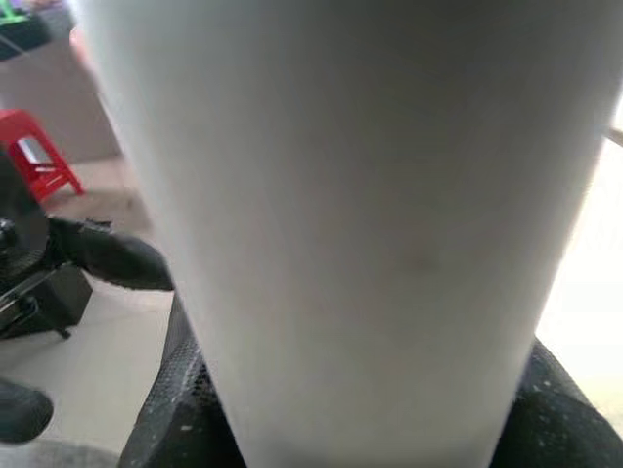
foreground pick, the leg located at 341,215 vs the point at 136,278 ... The leg located at 341,215.
nearer item, the point at 283,354 vs the point at 36,265 ... The point at 283,354.
the point at 358,246 depth (from camera) ... 4.5 cm.
